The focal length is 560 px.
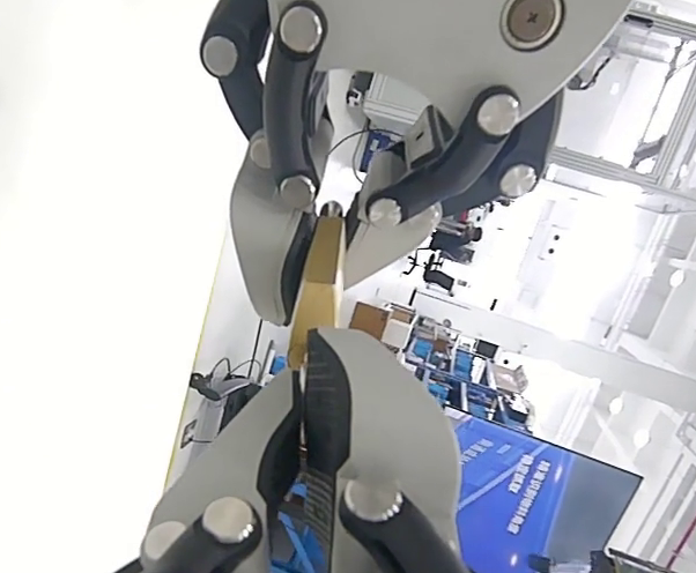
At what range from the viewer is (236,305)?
8.628ft

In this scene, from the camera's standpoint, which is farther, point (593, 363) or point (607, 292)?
point (607, 292)

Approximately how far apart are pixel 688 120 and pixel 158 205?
3.310 meters

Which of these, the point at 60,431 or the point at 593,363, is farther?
the point at 593,363

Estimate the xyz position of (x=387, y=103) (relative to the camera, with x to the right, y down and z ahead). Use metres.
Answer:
(0.226, -1.048, 3.361)

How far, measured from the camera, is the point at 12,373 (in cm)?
29.1

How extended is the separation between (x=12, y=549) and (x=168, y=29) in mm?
360

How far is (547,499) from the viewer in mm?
2188

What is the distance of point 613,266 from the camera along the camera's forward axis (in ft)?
23.587

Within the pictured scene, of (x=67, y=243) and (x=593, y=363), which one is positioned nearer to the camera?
(x=67, y=243)

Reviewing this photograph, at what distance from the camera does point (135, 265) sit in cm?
38.8

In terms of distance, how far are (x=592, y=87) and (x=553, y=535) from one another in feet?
7.956

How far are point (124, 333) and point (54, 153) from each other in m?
0.158

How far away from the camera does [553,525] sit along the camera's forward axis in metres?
2.175

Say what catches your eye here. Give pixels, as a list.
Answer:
- thin key [318, 291]

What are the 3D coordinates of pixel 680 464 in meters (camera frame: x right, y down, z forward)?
(3.771, 1.995, 6.380)

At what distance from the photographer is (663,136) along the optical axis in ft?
10.269

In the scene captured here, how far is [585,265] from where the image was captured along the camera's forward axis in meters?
7.267
